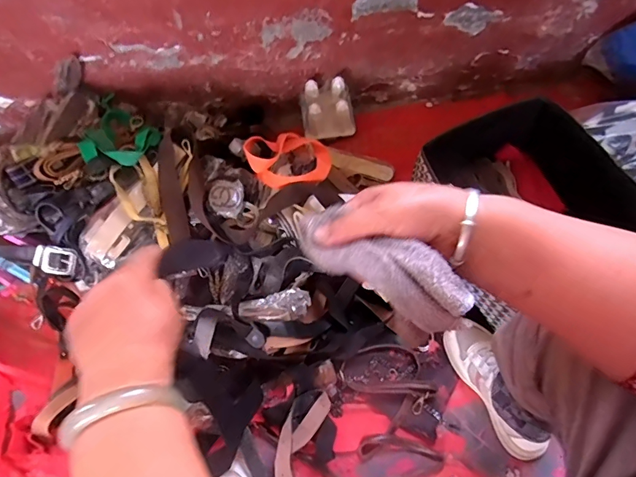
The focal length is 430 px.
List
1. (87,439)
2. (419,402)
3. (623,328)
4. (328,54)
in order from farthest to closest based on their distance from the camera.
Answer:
(328,54), (419,402), (623,328), (87,439)

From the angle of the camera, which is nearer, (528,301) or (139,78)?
(528,301)

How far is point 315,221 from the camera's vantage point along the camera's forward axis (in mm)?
336

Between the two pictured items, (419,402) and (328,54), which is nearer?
(419,402)

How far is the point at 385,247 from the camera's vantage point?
11.97 inches

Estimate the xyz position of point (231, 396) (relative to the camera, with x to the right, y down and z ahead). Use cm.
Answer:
(-14.0, 25.4, 69.2)

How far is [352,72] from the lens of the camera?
1022 mm

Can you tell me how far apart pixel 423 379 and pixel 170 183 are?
0.59 metres

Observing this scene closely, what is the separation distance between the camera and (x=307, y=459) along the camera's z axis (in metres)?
0.73

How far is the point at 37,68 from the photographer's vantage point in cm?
93.5

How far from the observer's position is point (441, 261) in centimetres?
30.4

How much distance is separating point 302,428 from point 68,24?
34.50 inches

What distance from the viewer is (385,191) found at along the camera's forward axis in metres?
0.33

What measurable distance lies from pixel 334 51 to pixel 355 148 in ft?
0.72

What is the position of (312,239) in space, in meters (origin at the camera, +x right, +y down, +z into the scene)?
(-0.004, 0.000, 0.325)

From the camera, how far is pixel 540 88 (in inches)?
44.68

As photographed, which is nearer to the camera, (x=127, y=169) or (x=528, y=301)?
(x=528, y=301)

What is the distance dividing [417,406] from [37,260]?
28.06 inches

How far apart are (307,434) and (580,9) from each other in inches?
41.16

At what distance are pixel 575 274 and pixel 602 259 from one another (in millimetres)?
19

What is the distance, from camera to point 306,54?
966 mm

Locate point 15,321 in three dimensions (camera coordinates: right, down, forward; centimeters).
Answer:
(-63.2, 17.3, 89.8)

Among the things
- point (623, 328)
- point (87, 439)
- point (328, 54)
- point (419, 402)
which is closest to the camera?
point (87, 439)
